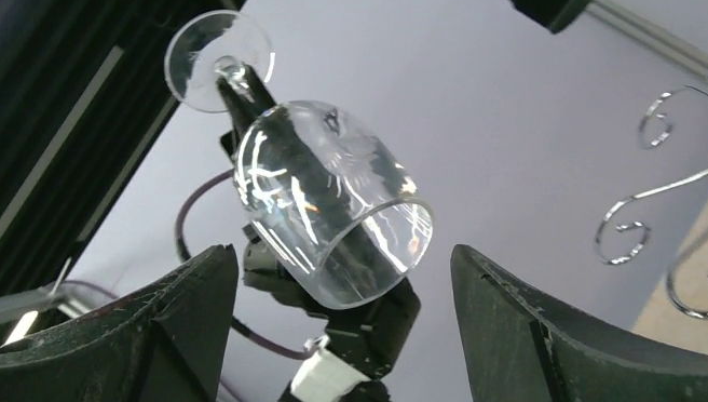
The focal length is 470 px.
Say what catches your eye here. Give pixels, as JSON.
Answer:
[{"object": "glass bowl", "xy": [332, 203]}]

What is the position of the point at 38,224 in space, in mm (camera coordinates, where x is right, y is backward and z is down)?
(-1732, -2537, 127)

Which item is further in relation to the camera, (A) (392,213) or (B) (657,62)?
(B) (657,62)

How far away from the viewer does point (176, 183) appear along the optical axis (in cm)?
91.4

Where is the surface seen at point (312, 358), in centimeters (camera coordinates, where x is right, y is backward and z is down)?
(-4.5, -50.5, 16.9)

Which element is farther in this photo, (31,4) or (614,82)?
(31,4)

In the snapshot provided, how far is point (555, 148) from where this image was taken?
0.88 m

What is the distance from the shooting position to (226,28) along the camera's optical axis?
11.27 inches

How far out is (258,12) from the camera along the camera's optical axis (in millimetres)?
915

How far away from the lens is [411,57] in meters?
0.90

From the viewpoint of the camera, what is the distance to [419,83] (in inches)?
35.20

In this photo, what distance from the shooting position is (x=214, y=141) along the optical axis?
0.91 metres

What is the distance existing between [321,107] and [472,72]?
73.4 cm

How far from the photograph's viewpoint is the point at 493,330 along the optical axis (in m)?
0.11

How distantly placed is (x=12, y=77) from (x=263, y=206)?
2.22 meters

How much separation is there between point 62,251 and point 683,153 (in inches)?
124.64

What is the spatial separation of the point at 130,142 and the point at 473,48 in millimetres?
2562

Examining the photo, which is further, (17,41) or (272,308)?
(17,41)
